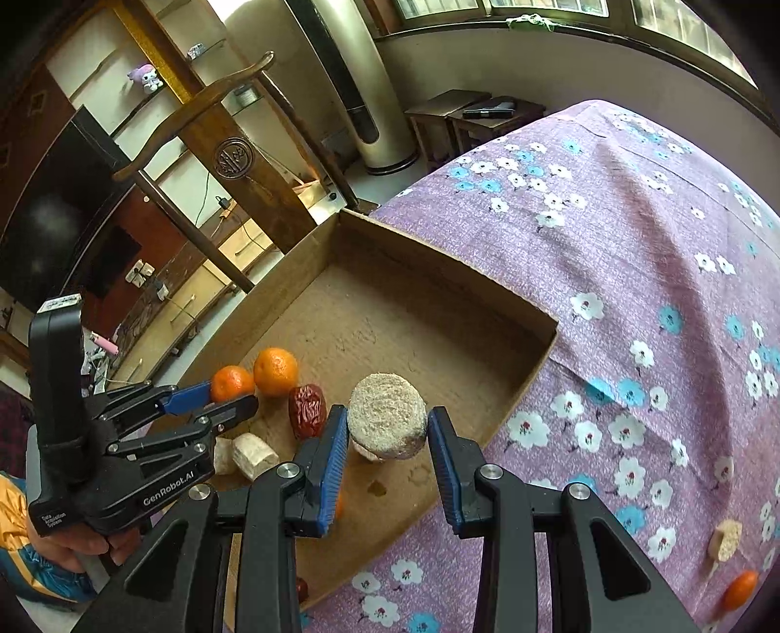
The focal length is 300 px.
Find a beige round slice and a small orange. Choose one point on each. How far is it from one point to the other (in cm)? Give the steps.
Beige round slice: pixel (388, 416), depth ≈ 11.1 cm
Small orange: pixel (274, 365), depth ≈ 20.0 cm
Difference in the image plane ≈ 8.0 cm
Depth difference = 20.0 - 11.1 = 8.9 cm
Straight-line distance = √(difference in the image plane² + depth difference²) = √(8.0² + 8.9²) = 12.0 cm
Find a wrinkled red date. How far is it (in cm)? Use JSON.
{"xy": [307, 407], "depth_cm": 18.5}
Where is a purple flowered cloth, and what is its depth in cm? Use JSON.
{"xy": [594, 212], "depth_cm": 21.4}
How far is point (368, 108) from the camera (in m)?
1.32
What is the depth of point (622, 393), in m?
0.15
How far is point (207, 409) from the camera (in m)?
0.16
